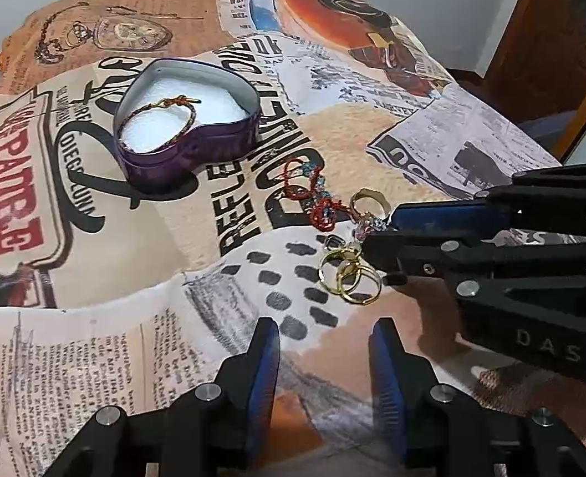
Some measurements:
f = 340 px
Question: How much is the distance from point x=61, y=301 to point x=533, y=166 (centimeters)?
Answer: 41.5

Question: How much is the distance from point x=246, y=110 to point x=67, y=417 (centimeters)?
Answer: 21.2

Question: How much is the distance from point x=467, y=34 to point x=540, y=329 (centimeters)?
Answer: 223.1

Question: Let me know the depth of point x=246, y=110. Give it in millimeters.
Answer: 225

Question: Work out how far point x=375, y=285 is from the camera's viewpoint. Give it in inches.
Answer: 5.7

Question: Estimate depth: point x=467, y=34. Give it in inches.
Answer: 63.4

